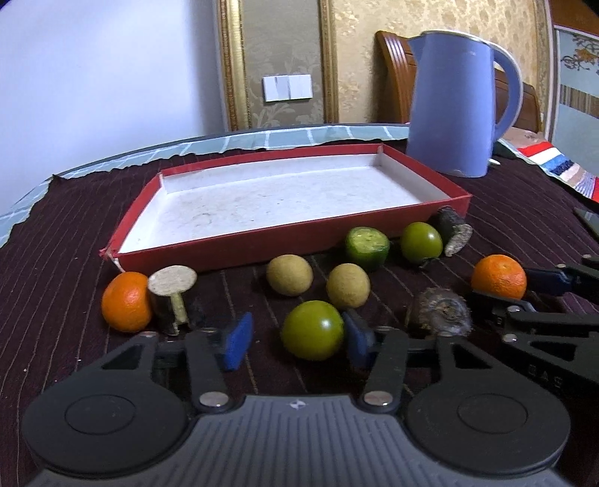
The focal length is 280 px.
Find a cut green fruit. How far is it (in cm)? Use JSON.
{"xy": [367, 244], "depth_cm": 19.6}
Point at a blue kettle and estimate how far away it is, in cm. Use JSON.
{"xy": [459, 105], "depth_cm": 32.1}
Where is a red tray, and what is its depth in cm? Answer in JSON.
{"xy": [240, 250], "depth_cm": 20.2}
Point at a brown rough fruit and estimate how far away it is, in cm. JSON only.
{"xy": [440, 311], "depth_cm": 14.4}
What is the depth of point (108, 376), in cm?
6.0
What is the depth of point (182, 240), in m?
0.250
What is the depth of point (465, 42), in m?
0.262
